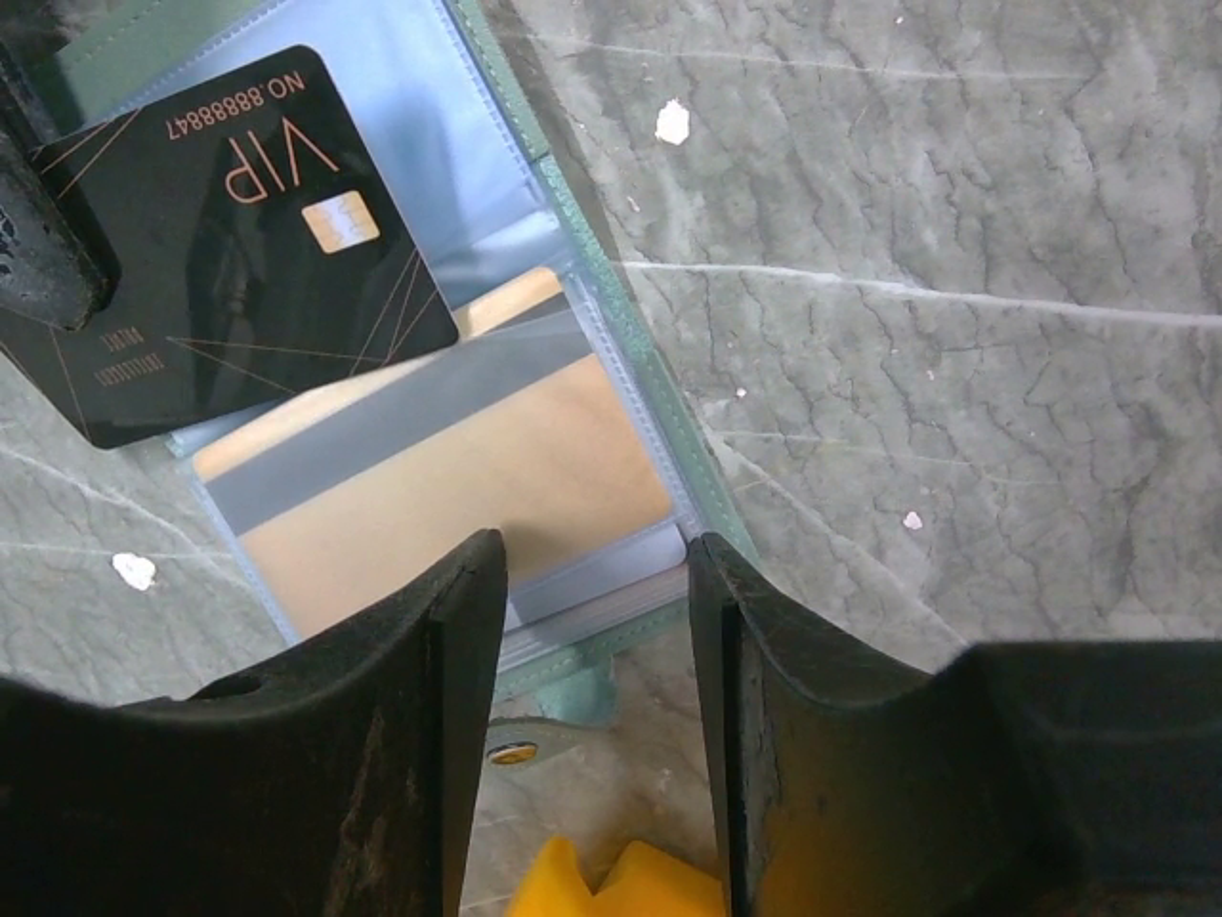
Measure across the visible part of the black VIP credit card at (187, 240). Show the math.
Real span ≈ 5.4 cm
Endpoints: (136, 111), (253, 404)
Span in pixels = √((253 - 136)² + (404 - 111)²) = 315 px
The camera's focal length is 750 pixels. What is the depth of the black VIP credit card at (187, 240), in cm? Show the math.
Depth = focal length × real span / span in pixels = 750 × 5.4 / 315 = 12.9 cm
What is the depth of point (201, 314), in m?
0.138
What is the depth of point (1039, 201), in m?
0.146
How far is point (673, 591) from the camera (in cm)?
15.6
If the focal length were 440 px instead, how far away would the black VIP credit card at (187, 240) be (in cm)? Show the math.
Depth = focal length × real span / span in pixels = 440 × 5.4 / 315 = 7.5 cm
